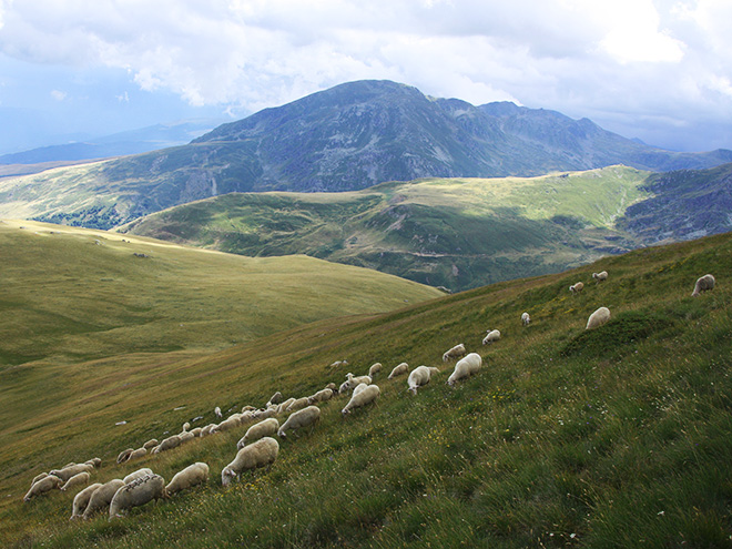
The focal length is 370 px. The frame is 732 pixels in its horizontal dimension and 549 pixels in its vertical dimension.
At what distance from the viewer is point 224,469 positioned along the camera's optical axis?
1280cm

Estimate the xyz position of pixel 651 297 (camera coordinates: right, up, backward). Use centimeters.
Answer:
(1696, -138, -2205)

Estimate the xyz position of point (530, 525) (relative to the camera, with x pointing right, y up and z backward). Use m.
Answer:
(2.12, -3.23, -4.78)

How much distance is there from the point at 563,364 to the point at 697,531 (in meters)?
9.51

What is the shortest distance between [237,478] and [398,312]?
52.0m

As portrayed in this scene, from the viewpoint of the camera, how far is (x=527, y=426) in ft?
25.3

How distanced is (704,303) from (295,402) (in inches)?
804

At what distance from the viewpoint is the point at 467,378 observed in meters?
15.3

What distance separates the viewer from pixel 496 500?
5410 millimetres

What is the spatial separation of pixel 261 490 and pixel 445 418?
5.35 meters

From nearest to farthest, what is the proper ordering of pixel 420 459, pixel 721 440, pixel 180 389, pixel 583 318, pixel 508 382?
1. pixel 721 440
2. pixel 420 459
3. pixel 508 382
4. pixel 583 318
5. pixel 180 389

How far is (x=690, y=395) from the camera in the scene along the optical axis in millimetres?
6172

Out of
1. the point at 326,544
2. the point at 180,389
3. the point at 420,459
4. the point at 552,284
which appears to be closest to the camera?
the point at 326,544

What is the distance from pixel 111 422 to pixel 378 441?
141ft

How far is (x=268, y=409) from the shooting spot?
24016 millimetres

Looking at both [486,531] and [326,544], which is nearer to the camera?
[486,531]

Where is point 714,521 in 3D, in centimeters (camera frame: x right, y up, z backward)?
(319, -226, -339)

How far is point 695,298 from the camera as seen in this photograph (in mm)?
15406

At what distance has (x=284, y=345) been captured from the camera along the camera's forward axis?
210ft

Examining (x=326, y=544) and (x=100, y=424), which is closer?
(x=326, y=544)

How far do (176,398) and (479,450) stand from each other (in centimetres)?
4563

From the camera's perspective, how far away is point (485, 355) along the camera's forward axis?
19.2m

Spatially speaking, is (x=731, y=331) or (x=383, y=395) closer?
(x=731, y=331)
